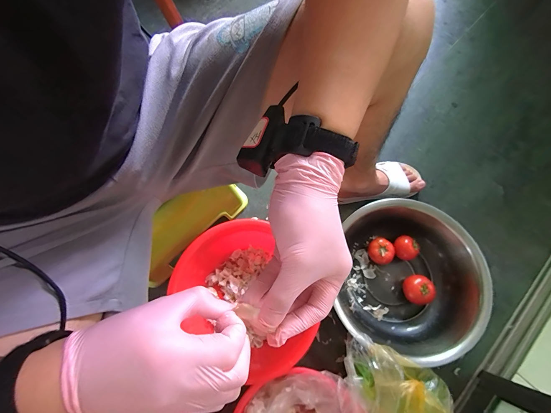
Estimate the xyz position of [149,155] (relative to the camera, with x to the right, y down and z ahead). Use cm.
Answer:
(-16.8, -6.8, 36.5)

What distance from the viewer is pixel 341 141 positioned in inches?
9.08

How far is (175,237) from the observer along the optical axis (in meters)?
0.703

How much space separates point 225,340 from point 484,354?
830 mm

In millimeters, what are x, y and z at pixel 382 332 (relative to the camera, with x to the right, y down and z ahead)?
(266, 313, 675)

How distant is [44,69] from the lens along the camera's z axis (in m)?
0.198

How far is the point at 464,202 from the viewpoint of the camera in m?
0.807

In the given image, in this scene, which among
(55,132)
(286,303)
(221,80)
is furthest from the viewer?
(221,80)

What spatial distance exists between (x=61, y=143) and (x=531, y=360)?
1.233 m

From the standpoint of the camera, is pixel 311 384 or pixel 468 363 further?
pixel 468 363

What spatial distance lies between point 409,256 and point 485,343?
12.34 inches

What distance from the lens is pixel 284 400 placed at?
0.561 m

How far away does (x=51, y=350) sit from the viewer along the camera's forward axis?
7.97 inches

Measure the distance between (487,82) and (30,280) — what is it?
1316 millimetres

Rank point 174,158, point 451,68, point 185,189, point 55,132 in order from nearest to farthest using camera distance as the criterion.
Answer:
1. point 55,132
2. point 174,158
3. point 185,189
4. point 451,68

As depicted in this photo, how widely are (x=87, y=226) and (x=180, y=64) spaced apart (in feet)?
0.800

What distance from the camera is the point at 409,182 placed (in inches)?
30.79

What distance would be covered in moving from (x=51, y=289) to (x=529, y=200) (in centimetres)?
113.5

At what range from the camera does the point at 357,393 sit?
0.537 metres

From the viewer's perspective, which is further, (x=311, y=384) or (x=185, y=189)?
(x=311, y=384)

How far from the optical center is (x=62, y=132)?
0.244 meters

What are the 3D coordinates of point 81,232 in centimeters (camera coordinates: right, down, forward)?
(-25.3, 3.3, 35.4)
